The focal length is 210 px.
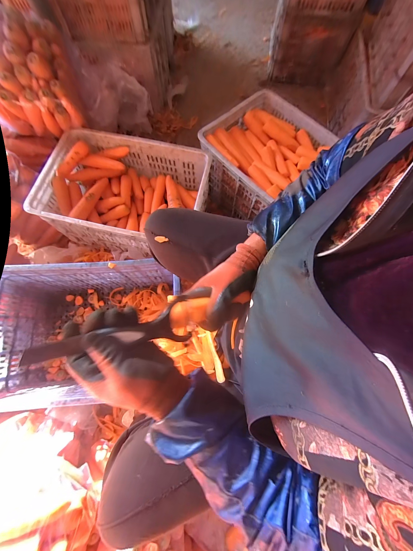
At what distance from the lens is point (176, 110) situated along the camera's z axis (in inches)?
48.88

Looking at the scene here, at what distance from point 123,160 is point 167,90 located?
0.82 metres

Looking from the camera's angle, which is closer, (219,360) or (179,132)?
(219,360)

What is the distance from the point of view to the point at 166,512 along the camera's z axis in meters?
0.28

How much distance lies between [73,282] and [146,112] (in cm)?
91.1

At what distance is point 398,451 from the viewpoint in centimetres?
12.8

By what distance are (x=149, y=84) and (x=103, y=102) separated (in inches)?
12.80

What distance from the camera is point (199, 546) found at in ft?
1.96

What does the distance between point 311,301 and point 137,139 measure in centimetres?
83.8

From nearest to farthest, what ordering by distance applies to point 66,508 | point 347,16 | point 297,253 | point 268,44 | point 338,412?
point 338,412, point 297,253, point 66,508, point 347,16, point 268,44

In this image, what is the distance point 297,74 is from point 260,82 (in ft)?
0.74

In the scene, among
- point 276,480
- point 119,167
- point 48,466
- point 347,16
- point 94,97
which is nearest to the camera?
point 276,480

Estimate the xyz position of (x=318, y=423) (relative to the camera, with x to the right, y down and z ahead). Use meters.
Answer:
(0.091, 0.120, 0.172)

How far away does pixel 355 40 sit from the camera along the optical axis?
0.99m

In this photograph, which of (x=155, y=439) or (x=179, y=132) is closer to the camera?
(x=155, y=439)

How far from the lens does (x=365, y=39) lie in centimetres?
94.1

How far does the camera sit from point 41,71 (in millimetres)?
649

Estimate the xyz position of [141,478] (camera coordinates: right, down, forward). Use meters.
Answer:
(-0.089, 0.279, 0.290)

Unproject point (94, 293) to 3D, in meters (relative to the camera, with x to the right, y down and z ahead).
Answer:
(-0.445, 0.071, 0.835)

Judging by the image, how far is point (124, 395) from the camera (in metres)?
0.22

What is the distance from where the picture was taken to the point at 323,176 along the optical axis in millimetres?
304

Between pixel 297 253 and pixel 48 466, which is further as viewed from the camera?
pixel 48 466

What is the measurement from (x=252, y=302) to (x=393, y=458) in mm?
166
